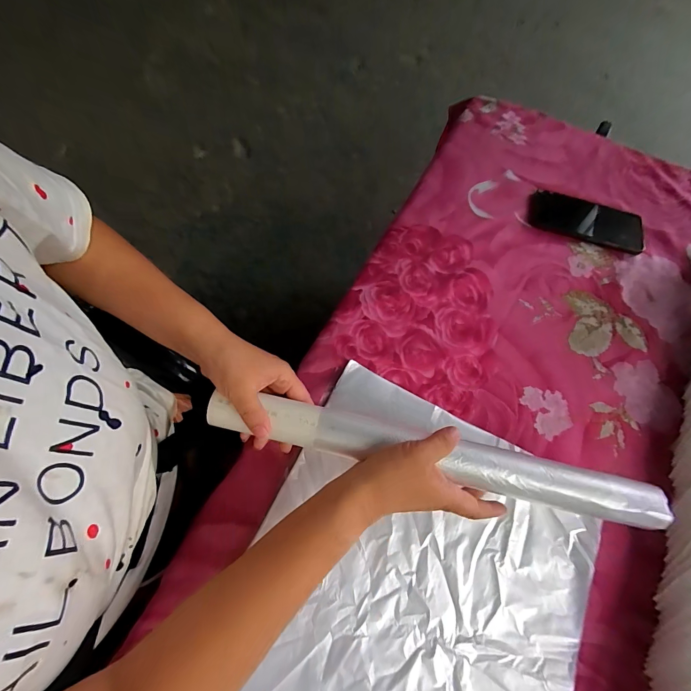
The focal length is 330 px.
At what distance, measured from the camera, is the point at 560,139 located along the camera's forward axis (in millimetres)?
582

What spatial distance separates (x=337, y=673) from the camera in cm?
28.4

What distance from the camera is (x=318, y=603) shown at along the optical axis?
11.97 inches

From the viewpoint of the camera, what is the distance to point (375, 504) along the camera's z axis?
0.251 meters

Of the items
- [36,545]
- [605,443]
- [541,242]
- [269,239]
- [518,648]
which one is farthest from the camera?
[269,239]

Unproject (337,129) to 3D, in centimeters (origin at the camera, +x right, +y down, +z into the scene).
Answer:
(-3.5, -94.4, 144.8)

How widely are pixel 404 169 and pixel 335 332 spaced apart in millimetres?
1299

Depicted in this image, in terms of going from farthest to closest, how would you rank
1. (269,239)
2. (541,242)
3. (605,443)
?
(269,239) → (541,242) → (605,443)

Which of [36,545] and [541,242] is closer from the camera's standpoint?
[36,545]

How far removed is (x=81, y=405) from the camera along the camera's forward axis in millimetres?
203

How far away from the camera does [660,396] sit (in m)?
0.401

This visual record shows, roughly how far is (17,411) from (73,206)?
0.611 ft

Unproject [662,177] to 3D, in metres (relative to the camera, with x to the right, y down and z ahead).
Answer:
(0.518, -0.275, 0.541)

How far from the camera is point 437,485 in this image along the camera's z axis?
0.878ft

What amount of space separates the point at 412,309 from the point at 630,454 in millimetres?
296

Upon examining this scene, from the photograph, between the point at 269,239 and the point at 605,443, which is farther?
the point at 269,239

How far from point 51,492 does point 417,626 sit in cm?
31.2

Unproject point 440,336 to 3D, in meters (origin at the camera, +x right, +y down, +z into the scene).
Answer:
(0.121, -0.012, 0.420)

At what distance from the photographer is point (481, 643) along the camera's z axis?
0.982 ft

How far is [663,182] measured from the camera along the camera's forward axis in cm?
53.9

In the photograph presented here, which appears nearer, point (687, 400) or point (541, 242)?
point (687, 400)

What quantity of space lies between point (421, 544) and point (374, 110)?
157.2 cm

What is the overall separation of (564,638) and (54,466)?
1.416 ft
